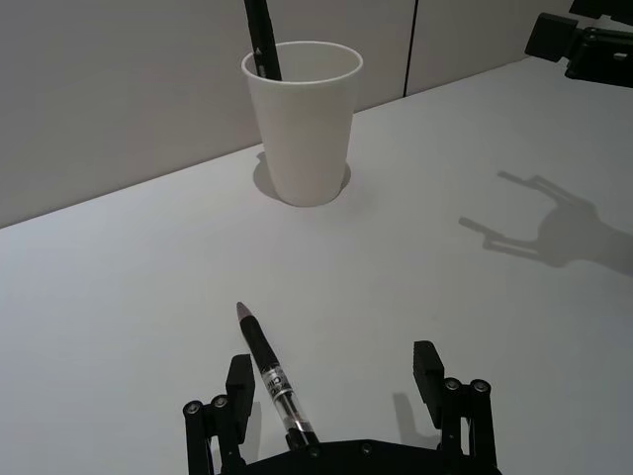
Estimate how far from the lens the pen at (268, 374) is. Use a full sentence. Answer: Looking through the camera, the pen at (268, 374) is about 223 mm away.
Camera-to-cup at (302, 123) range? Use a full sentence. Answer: Looking through the camera, the cup at (302, 123) is about 276 mm away.
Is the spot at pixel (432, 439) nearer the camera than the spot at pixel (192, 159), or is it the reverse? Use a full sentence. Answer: Between the spot at pixel (192, 159) and the spot at pixel (432, 439), the nearer to the camera turns out to be the spot at pixel (432, 439).
